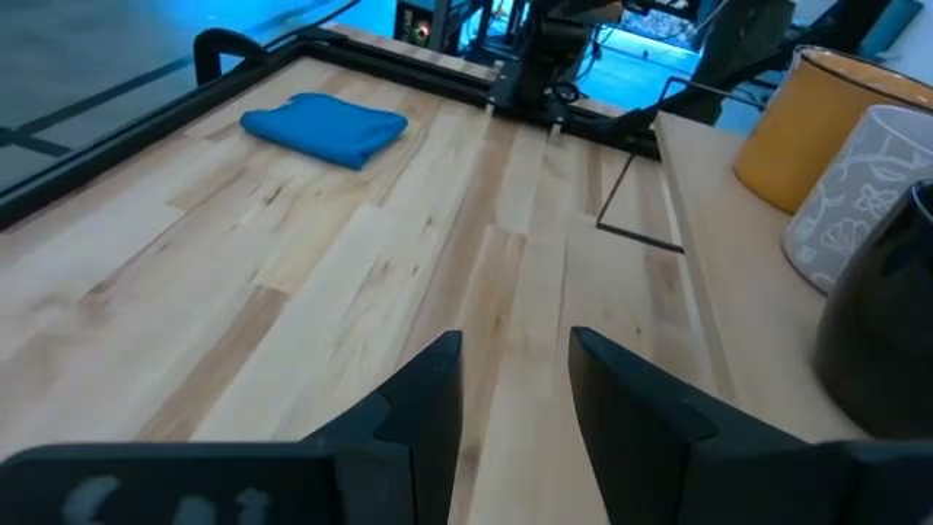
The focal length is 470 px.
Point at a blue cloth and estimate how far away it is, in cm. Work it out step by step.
Position in the image: (322, 126)
Opposite edges: (263, 110), (386, 144)
Size in the image = √((386 - 263)² + (144 - 110)²) = 128 px
Physical size ≈ 14.9 cm
Distance = focal length · physical size / size in the image = 470 · 14.9 / 128 = 54.7 cm
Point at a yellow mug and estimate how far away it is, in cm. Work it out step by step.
Position in the image: (837, 85)
Opposite edges: (791, 211), (872, 65)
Size in the image = √((872 - 791)² + (211 - 65)²) = 167 px
Physical size ≈ 12.0 cm
Distance = focal length · physical size / size in the image = 470 · 12.0 / 167 = 33.8 cm
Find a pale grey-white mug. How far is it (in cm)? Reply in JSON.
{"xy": [882, 161], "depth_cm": 24.6}
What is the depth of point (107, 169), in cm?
44.0
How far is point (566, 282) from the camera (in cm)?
47.6
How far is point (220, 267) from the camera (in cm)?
38.7
